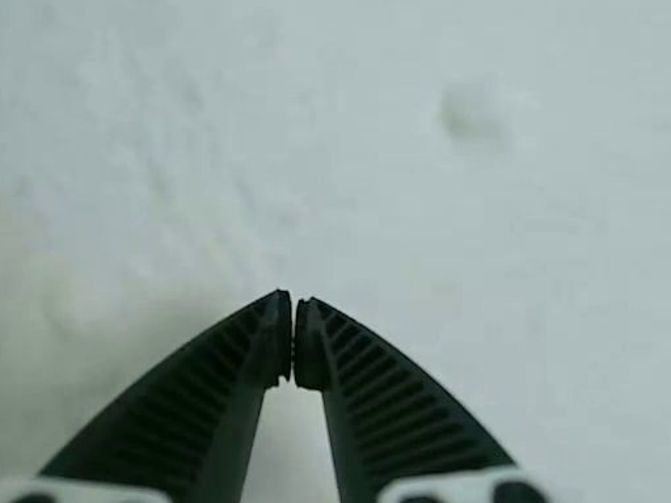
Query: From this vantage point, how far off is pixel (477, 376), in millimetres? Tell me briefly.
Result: I'd estimate 165 mm.
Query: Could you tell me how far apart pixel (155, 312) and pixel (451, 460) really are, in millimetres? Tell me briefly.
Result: They're about 105 mm apart.
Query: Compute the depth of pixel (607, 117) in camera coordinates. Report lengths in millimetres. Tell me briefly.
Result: It's about 177 mm away.
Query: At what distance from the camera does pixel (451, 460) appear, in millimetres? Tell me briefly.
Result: Roughly 87 mm from the viewpoint.
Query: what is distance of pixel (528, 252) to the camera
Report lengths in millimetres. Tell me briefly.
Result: The depth is 171 mm.
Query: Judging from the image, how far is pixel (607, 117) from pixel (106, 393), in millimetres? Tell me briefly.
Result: I'd say 163 mm.
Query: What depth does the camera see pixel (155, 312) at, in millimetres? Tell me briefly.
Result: Pixel (155, 312) sits about 167 mm away.
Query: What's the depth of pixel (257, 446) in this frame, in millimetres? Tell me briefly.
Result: Maybe 161 mm.
